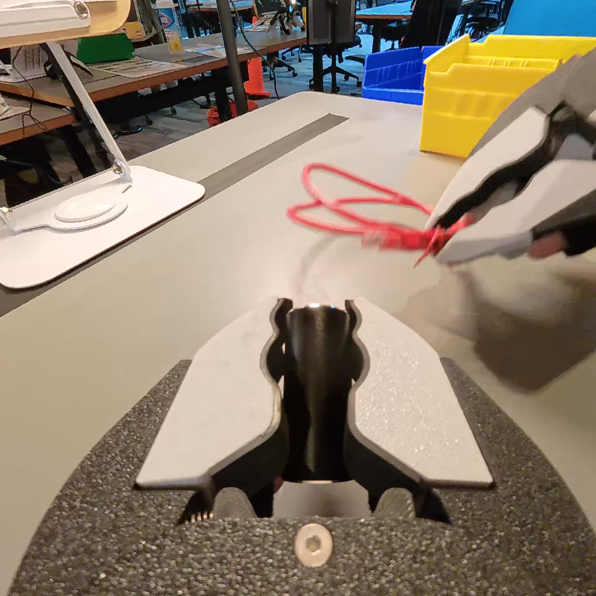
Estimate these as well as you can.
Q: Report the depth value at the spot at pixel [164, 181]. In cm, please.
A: 43.9 cm
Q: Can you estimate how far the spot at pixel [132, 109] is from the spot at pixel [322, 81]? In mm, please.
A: 2047 mm
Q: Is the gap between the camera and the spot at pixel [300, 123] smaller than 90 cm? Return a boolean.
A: true
